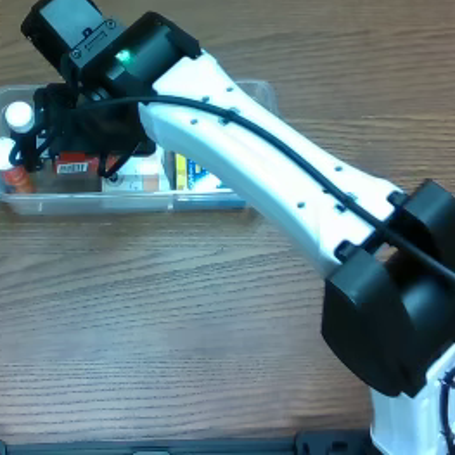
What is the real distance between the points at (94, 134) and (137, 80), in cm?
15.4
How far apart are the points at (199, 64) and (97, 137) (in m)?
0.177
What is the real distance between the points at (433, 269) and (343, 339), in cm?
7.3
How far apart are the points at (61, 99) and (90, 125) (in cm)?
6.4
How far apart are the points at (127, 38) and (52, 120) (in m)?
0.176
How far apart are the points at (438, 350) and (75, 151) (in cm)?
35.7
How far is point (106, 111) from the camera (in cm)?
57.1
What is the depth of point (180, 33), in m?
0.569
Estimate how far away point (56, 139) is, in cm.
72.9
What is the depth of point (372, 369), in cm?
49.7
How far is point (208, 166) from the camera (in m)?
0.552
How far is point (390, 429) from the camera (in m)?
0.636
